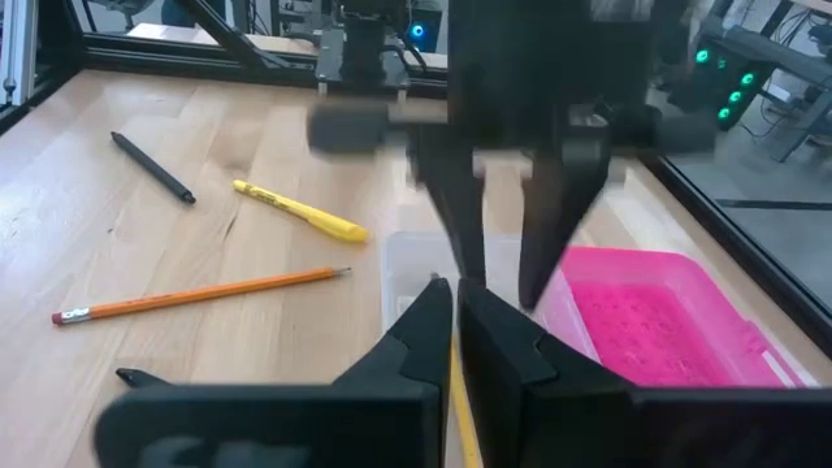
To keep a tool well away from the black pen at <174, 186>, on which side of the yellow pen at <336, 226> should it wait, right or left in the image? Right
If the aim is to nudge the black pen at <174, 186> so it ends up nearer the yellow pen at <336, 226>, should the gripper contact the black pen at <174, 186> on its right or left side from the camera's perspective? Left
